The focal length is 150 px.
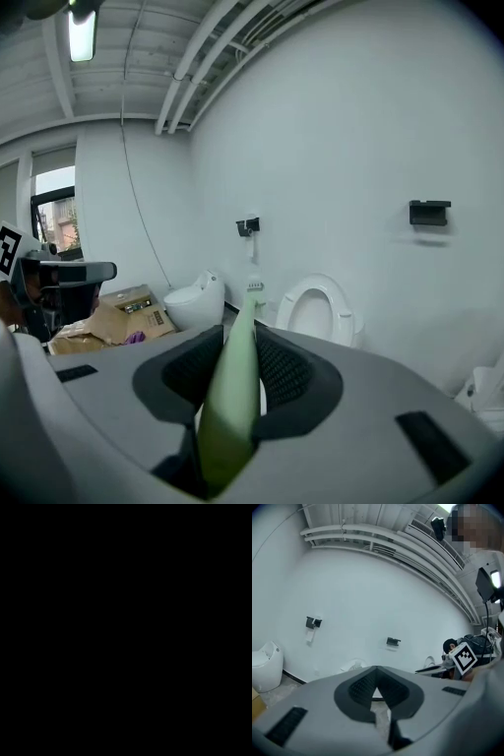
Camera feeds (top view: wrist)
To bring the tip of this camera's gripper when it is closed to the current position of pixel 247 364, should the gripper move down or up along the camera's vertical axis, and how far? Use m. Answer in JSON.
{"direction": "down", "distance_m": 0.024}

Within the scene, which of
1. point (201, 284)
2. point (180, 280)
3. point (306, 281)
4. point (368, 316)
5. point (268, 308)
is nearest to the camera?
point (306, 281)

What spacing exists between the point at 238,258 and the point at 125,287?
143.8 centimetres

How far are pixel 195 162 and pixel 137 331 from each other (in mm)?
2032

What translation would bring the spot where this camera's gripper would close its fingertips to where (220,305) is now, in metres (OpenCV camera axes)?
(-0.327, 0.524, 1.416)

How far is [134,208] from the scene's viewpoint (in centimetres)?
147.4

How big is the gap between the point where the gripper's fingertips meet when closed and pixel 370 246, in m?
0.833

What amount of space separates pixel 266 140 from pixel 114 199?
5.818 ft

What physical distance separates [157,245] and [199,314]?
1.031 meters

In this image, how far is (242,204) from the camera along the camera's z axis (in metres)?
1.304

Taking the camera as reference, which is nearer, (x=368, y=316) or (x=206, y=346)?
(x=206, y=346)

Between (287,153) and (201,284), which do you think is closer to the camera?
(287,153)

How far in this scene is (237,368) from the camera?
8.5 cm

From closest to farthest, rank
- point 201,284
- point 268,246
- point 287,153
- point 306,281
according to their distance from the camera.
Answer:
1. point 306,281
2. point 287,153
3. point 268,246
4. point 201,284

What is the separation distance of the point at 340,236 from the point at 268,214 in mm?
543

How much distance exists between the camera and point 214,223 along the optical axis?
172.1 centimetres

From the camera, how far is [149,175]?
155.2cm

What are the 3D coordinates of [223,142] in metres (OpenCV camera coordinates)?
(-0.270, -1.104, 1.297)

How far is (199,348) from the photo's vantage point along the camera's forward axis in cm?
7.8

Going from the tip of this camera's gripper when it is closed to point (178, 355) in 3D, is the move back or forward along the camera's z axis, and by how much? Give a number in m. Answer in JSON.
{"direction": "back", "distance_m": 0.046}

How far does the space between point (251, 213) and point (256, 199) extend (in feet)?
0.417

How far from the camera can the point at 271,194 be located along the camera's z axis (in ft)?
3.445

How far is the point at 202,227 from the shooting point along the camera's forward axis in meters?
1.928

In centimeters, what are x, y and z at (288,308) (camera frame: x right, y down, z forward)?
(17.4, 27.0, 68.0)

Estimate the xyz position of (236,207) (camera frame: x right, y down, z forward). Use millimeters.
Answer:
(-142, -422, 1362)

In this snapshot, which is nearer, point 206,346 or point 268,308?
point 206,346

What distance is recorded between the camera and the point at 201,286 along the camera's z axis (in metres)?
1.577
